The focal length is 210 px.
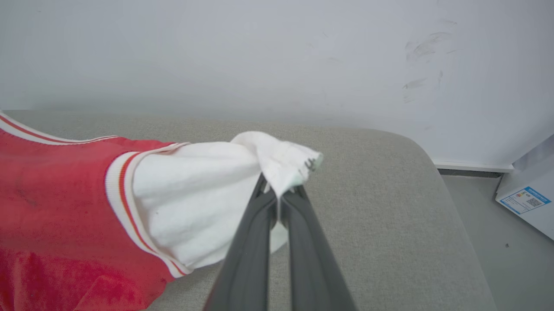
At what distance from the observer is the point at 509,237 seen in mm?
576

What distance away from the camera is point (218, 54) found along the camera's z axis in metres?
0.46

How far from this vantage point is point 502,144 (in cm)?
61.4

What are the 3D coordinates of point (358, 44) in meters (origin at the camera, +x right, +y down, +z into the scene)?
(0.169, -0.223, 0.430)

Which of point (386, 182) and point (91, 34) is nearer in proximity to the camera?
point (386, 182)

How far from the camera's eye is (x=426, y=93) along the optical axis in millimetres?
505

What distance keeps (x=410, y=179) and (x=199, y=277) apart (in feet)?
1.10

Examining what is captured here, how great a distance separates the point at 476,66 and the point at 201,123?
60.0 cm

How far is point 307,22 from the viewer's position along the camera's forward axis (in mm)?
403

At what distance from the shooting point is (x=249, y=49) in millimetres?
450

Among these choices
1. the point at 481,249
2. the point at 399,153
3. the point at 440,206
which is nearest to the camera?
the point at 440,206

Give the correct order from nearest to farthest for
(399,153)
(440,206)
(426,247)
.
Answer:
(426,247) → (440,206) → (399,153)

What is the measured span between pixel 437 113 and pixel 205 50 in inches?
23.63

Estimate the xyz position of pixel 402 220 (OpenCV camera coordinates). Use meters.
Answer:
(0.176, 0.094, 0.291)

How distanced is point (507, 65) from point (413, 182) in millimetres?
389

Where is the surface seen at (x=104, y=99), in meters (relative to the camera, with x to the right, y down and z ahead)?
(-0.486, -0.153, 0.582)

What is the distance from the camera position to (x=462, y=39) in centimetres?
40.4

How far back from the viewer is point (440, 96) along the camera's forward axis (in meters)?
0.51

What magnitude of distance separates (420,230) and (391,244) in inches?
2.01

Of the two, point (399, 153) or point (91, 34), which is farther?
point (91, 34)

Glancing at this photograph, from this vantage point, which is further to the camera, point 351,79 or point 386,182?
point 351,79

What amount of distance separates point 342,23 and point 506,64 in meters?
0.38

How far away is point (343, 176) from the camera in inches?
13.08
